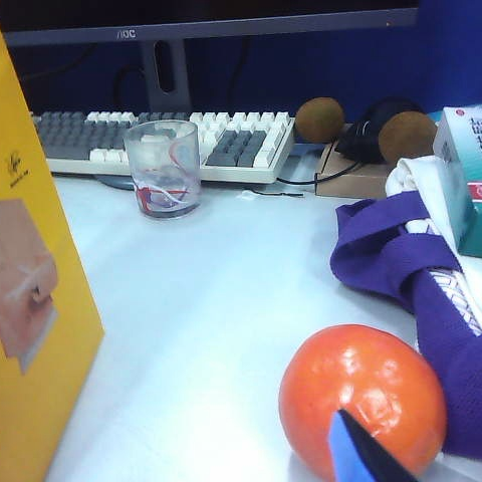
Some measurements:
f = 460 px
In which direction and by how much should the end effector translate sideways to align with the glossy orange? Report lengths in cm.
7.9 centimeters to the right.
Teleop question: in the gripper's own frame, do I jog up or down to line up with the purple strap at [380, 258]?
Move down.
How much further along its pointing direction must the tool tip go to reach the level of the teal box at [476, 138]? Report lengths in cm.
26.6 centimeters or so.
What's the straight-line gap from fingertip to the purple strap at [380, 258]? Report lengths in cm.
My estimate: 28.1 centimeters.
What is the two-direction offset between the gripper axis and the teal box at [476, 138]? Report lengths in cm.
Move the gripper 20.5 centimeters to the right and 3.0 centimeters down.
